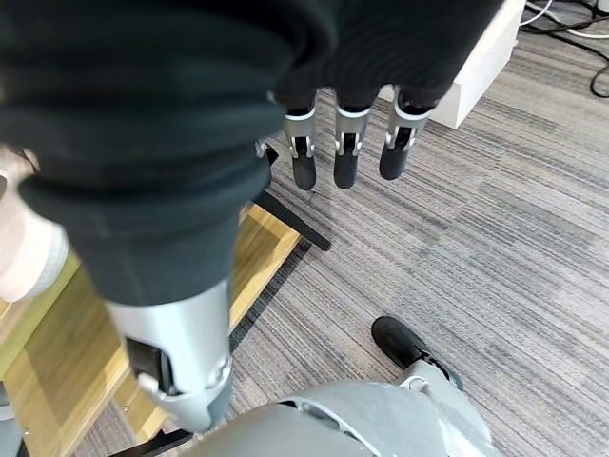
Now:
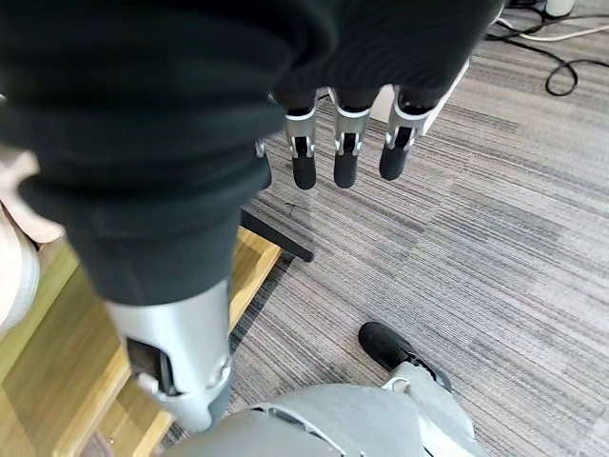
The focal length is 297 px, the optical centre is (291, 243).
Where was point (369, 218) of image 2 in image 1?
[391, 212]
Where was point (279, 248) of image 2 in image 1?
[298, 234]
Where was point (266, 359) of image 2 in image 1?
[277, 344]
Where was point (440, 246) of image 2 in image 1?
[463, 245]
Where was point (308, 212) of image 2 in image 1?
[329, 201]
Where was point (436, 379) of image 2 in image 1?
[449, 379]
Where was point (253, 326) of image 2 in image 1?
[266, 309]
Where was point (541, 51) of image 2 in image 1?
[589, 49]
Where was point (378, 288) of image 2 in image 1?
[394, 282]
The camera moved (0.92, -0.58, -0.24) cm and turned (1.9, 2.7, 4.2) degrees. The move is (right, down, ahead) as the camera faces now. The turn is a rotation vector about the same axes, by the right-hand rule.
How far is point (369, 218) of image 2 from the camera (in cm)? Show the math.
Same point in image 1: (391, 212)
Lens distortion: small
Corrected for the turn = (391, 212) rotated by (-1.9, -2.7, -4.2) degrees = (373, 216)
Parallax in x = 373 - 369 = 4 px, too small to triangulate
Depth ~ 66.4 cm
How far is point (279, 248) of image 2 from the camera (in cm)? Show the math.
Same point in image 1: (298, 234)
Lens distortion: small
Corrected for the turn = (298, 234) rotated by (-1.9, -2.7, -4.2) degrees = (284, 244)
Parallax in x = 284 - 279 = 5 px, too small to triangulate
Depth ~ 61.2 cm
